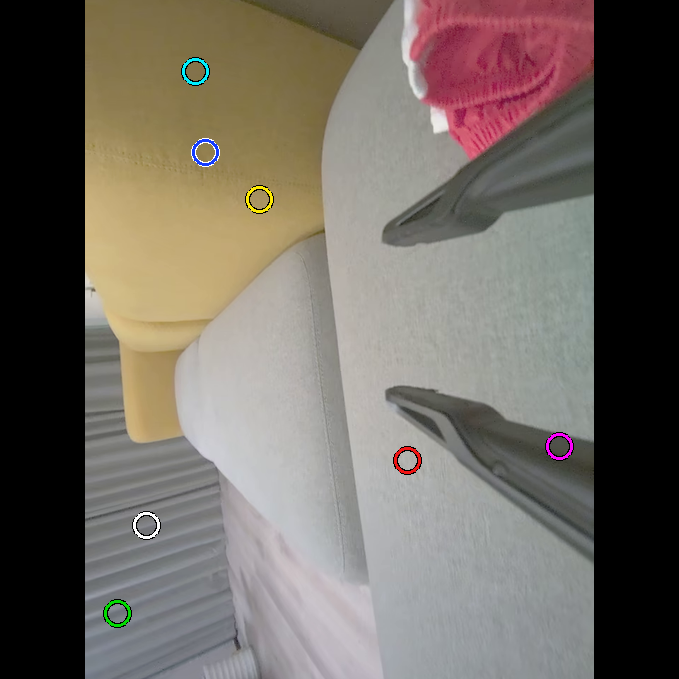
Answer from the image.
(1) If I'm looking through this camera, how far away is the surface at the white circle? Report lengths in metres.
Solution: roughly 3.126 m
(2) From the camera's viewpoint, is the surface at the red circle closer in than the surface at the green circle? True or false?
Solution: true
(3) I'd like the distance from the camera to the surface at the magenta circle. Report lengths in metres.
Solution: roughly 0.063 m
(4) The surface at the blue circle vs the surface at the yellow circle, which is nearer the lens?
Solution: the surface at the blue circle
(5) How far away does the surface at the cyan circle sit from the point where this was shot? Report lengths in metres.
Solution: roughly 0.416 m
